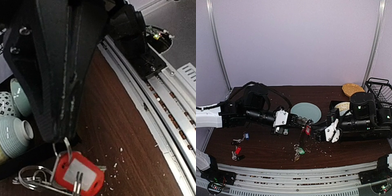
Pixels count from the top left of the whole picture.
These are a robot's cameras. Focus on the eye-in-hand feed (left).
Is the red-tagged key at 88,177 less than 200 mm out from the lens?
yep
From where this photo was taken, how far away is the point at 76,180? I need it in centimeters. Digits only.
10.0
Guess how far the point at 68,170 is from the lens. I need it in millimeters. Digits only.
103
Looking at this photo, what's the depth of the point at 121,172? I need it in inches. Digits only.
13.4
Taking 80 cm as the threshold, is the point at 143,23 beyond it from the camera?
nope
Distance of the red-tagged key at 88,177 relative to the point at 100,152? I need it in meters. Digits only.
0.284
